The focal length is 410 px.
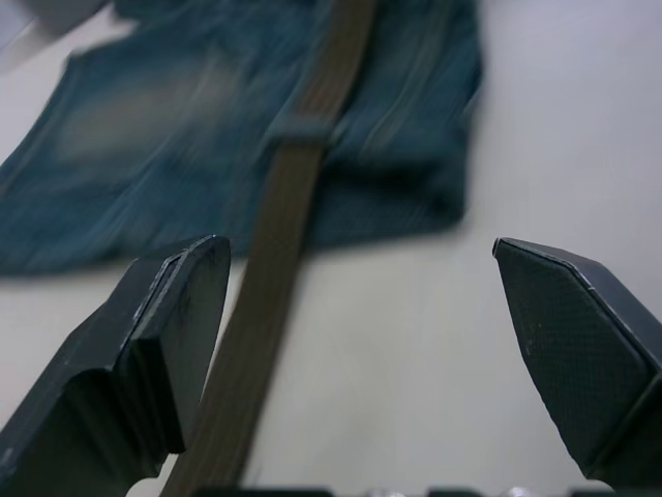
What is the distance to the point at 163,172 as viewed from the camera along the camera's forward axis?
0.282m

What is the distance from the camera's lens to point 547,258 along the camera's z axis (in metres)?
0.079

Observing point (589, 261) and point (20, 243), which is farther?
point (20, 243)

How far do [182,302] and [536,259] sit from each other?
6.8 cm

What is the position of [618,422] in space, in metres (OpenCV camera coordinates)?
(0.044, 0.027, 0.061)

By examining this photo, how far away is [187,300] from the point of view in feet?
0.227

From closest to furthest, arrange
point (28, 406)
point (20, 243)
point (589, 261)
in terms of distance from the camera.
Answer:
point (28, 406) → point (589, 261) → point (20, 243)

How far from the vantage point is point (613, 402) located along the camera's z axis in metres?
0.062

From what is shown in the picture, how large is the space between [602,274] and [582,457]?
0.031 metres

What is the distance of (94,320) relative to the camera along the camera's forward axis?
0.201 feet

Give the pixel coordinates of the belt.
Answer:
(275, 269)

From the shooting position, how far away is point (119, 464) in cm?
6.2

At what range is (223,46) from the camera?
1.140ft

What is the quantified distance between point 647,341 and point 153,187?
27.9 centimetres

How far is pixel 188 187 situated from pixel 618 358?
249 millimetres

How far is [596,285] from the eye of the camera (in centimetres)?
6.8

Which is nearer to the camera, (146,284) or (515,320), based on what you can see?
(146,284)

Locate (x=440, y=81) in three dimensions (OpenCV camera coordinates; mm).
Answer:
(63, -93, 229)
